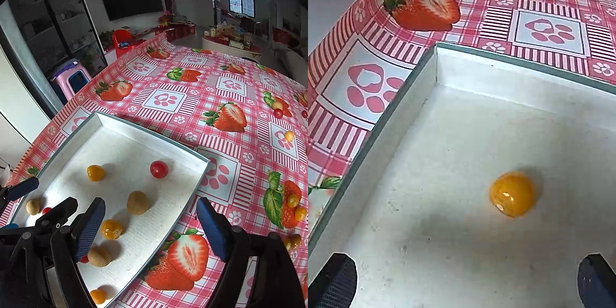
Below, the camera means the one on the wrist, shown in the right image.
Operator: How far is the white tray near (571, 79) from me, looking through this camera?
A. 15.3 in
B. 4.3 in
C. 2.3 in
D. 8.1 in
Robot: D.
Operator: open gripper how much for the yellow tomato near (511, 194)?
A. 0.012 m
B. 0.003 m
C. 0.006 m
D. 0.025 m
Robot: D.
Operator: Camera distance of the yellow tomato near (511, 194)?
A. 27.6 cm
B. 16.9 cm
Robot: B.
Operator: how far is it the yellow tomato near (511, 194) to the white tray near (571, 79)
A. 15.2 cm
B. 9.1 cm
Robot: B.
